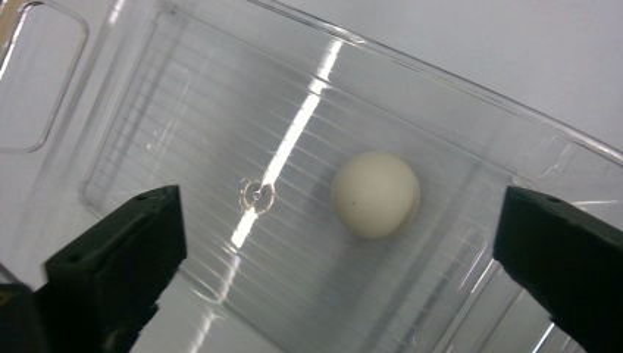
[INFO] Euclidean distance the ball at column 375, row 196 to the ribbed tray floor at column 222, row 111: 11.5cm
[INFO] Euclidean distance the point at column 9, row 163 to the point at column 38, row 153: 3.8cm
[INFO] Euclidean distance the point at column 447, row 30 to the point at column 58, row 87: 28.8cm
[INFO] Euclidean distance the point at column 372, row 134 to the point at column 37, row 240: 28.4cm
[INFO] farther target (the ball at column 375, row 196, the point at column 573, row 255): The ball at column 375, row 196
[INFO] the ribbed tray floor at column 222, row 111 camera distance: 20.5cm
